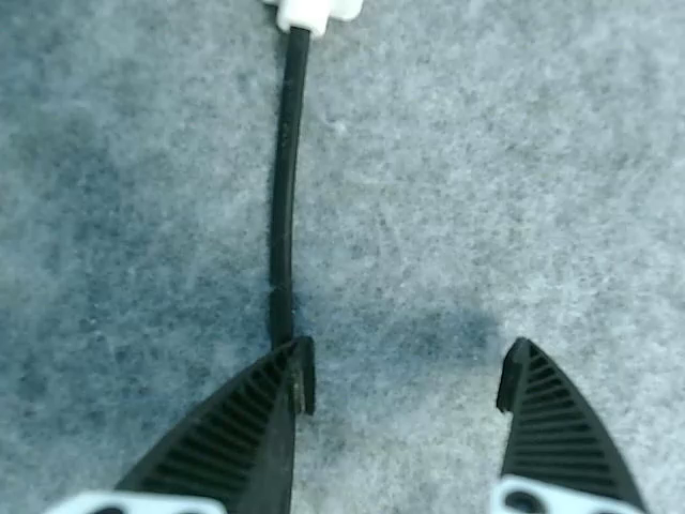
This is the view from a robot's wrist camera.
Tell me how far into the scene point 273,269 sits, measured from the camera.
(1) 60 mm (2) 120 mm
(2)
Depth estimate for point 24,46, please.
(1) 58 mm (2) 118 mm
(2)
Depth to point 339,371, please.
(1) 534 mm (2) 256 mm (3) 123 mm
(3)
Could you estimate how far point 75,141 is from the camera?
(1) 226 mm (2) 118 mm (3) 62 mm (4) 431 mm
(2)
